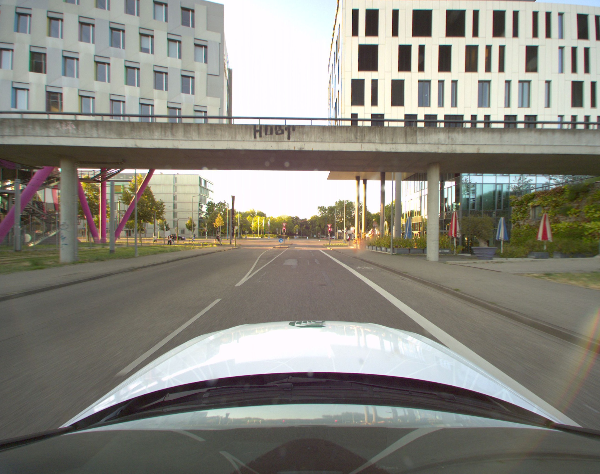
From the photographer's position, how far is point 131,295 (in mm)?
6160

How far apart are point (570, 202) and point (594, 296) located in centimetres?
1999

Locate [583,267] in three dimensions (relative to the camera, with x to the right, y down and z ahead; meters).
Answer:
(11.10, 1.25, 8.92)

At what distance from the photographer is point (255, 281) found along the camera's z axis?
784cm

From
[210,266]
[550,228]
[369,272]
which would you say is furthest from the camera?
[550,228]

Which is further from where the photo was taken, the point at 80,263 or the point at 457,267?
the point at 80,263

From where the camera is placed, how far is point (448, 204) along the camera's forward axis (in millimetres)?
24719

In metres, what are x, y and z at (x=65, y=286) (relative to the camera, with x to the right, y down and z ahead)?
(-8.06, 1.70, 7.58)

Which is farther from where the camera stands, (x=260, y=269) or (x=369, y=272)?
(x=260, y=269)

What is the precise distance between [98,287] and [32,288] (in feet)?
5.52

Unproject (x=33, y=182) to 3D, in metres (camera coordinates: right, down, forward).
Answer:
(-31.85, -6.14, 26.42)

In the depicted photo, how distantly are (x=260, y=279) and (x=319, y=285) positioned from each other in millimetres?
2412

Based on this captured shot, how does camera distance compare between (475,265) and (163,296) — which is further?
(475,265)

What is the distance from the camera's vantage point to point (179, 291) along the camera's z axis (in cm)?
649

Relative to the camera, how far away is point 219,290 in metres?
6.53

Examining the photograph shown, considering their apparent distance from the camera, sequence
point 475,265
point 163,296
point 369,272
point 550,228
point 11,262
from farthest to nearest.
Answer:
point 550,228, point 11,262, point 475,265, point 369,272, point 163,296

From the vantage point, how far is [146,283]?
305 inches

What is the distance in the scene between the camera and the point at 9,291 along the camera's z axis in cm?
649

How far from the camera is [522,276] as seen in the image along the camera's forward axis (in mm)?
7235

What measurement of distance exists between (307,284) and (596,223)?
2266cm

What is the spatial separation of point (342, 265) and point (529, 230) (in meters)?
21.0

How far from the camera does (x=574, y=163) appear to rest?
41.2 feet

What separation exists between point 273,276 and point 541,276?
353 inches
